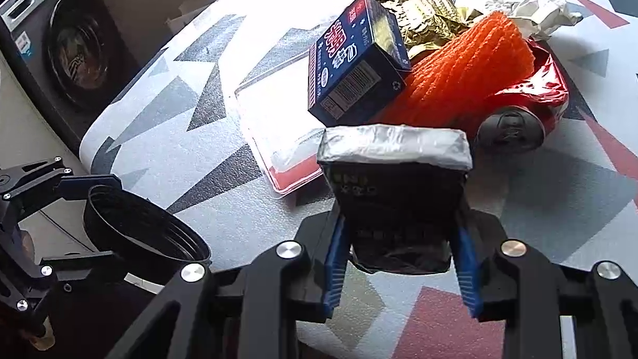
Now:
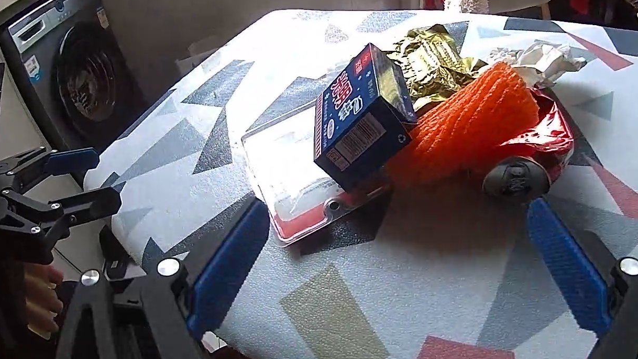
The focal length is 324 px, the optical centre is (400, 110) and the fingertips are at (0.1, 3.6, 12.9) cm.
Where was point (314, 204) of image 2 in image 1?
[309, 154]
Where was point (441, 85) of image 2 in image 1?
[436, 33]
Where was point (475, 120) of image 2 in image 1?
[470, 68]
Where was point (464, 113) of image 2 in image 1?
[459, 61]
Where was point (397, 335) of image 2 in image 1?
[392, 286]
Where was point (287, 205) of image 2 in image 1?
[282, 156]
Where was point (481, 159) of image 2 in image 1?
[476, 107]
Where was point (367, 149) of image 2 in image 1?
[361, 97]
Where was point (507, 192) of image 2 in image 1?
[501, 141]
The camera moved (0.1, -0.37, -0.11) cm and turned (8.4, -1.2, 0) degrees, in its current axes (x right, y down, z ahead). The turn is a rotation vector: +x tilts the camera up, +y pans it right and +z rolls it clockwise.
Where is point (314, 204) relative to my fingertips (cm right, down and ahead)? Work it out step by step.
Match in image 1: (309, 154)
Lens distortion: small
With the camera's turn undone = (309, 154) rotated by (-8.4, 1.2, 0) degrees = (314, 203)
Parallax in y = 203 - 204 = -1 px, too small to triangulate
Depth by eye ~ 24.6 cm
Right of the camera ~ -6.9 cm
Down from the camera ~ 7.6 cm
Offset = (right, down, depth) - fingertips = (-6.9, 7.6, 24.6) - (0.1, 3.6, 12.9) = (-7.0, 4.0, 11.7) cm
If I closed now, would that point be between the fingertips? no
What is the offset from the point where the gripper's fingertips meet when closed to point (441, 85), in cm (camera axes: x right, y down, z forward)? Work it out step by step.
Match in image 1: (436, 33)
Lens distortion: small
With the camera's turn undone = (436, 33) rotated by (-8.4, 1.2, 0) degrees = (442, 82)
Parallax in y = 82 - 85 = -3 px, too small to triangulate
Depth by eye ~ 27.7 cm
Right of the camera = (x - centre x) * depth / focal length = (441 - 400) * 27.7 / 324 = 3.5 cm
Down from the camera = (y - centre y) * depth / focal length = (85 - 110) * 27.7 / 324 = -2.1 cm
Offset = (right, down, depth) - fingertips = (3.5, -2.1, 27.7) - (0.1, 3.6, 12.9) = (3.4, -5.7, 14.8) cm
If I closed now, would that point be between the fingertips? no
